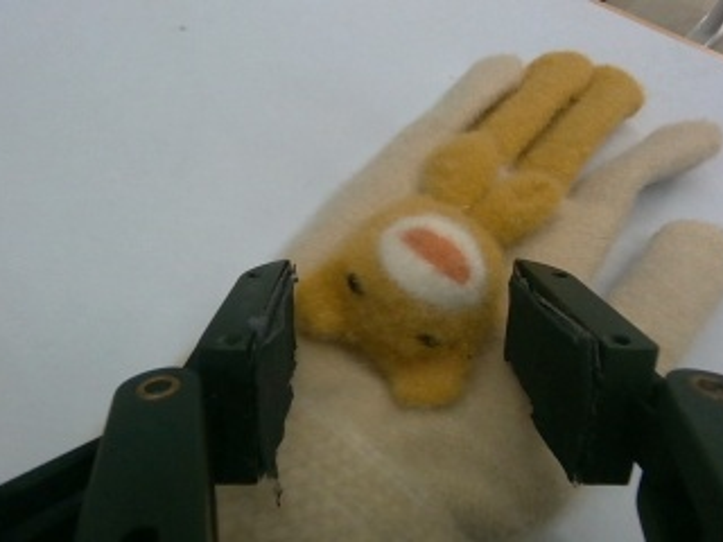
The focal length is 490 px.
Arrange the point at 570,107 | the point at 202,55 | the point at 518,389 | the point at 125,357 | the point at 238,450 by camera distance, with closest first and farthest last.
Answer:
the point at 238,450 < the point at 518,389 < the point at 125,357 < the point at 570,107 < the point at 202,55

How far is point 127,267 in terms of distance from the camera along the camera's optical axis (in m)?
0.13

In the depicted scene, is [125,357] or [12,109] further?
[12,109]

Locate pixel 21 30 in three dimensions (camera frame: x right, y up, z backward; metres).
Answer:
(-0.126, 0.089, -0.180)

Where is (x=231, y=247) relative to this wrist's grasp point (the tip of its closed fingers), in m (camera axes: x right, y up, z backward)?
(-0.045, 0.013, -0.024)

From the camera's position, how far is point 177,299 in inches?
5.02

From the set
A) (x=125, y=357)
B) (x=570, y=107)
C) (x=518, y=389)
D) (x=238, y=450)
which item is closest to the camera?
(x=238, y=450)

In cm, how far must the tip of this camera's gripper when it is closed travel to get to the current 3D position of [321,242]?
2.5

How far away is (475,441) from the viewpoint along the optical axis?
3.67 inches

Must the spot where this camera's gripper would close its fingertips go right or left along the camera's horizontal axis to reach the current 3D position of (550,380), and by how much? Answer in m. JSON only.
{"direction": "right", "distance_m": 0.021}

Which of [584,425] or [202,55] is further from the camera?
[202,55]

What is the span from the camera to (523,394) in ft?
0.29

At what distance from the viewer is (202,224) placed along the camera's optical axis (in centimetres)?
14.0

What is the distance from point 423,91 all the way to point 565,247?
8.3 cm

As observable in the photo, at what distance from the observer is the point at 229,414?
6.8 cm

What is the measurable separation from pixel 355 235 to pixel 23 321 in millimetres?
88

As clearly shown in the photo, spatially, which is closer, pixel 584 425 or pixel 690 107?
pixel 584 425

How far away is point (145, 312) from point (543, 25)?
188 mm

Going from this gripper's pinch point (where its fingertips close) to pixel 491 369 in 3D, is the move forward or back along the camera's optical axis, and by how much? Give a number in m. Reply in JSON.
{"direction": "back", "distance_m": 0.021}

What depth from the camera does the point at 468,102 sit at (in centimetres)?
15.1

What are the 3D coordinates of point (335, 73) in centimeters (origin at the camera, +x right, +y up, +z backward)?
(-0.9, 7.1, -17.6)

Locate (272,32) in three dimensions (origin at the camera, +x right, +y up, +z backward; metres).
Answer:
(-0.034, 0.091, -0.187)

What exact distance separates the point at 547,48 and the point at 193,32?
0.450ft

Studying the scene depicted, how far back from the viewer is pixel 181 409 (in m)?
0.06

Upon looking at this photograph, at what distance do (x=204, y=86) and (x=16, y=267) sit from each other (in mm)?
83

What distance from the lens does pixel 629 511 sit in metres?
0.10

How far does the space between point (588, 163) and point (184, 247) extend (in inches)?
4.86
